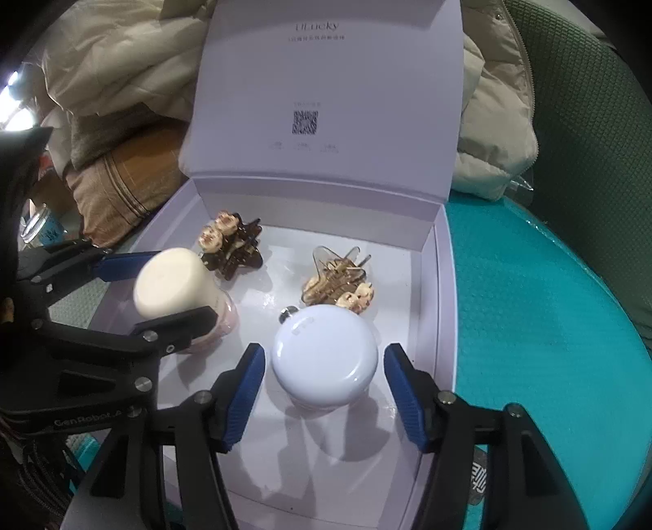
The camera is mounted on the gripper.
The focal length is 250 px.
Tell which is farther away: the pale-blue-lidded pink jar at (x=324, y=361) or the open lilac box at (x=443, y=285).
The open lilac box is farther.

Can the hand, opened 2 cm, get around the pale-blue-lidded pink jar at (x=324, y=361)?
no

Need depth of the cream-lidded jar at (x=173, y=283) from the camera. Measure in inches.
Estimated at 4.8 in.

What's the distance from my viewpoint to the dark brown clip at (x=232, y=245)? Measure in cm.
I'd say 17.9 cm.

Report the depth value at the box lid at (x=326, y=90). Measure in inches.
5.5 in or so.

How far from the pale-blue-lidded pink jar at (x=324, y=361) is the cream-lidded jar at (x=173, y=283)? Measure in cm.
Somewhere around 9.2 cm.

